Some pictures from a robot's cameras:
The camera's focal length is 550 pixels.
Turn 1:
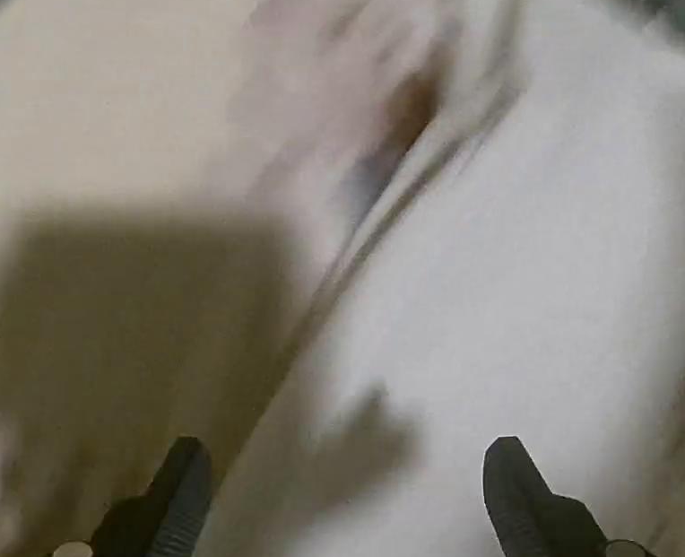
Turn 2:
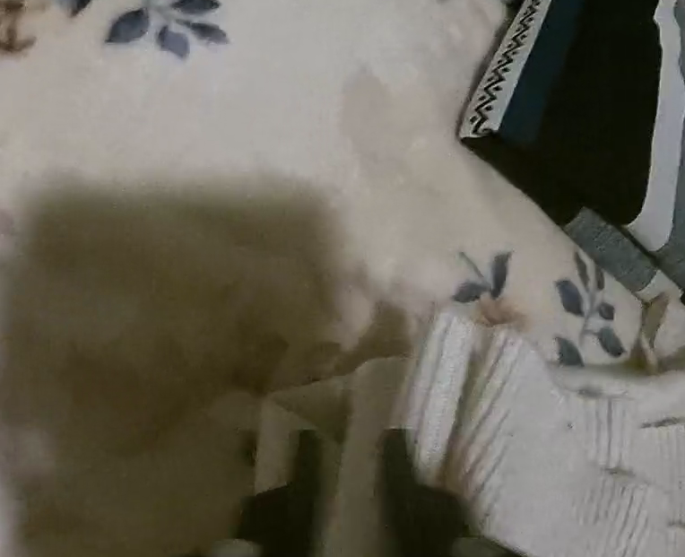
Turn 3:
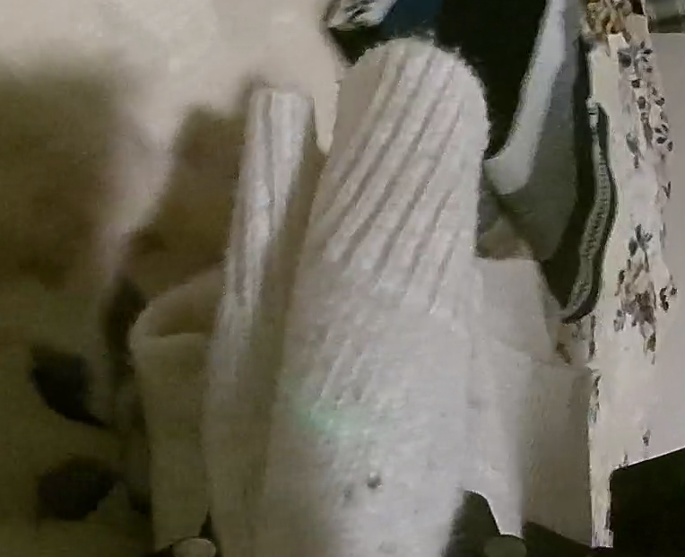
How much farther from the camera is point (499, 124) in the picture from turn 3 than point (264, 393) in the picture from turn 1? 1.9 inches.
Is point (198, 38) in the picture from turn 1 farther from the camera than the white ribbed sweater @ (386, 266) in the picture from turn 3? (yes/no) Yes.
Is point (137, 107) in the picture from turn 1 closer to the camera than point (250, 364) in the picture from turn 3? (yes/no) No.
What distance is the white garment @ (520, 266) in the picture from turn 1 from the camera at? 9.8 inches.
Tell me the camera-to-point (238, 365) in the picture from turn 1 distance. 7.4 inches.
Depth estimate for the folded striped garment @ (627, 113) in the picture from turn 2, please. 9.7 inches.
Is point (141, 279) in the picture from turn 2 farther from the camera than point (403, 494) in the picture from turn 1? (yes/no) No.
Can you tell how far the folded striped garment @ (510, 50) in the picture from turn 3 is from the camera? 9.5 inches.
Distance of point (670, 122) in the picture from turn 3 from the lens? 44.3 inches.
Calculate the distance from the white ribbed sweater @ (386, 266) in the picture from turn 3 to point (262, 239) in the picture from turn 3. 1.0 inches.
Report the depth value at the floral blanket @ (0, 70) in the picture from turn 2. 6.0 inches.
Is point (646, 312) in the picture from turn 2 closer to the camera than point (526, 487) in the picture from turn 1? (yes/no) No.
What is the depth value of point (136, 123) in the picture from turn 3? 5.3 inches.
